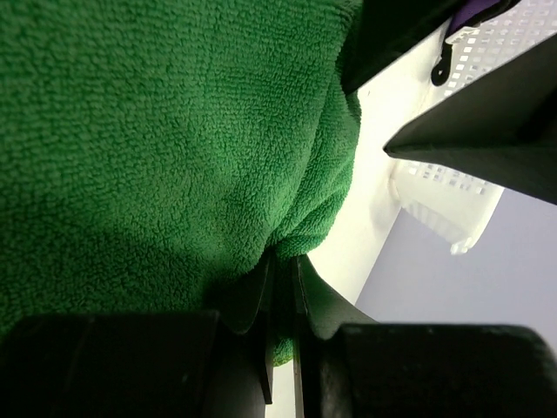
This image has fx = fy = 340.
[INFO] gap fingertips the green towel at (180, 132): 90 millimeters
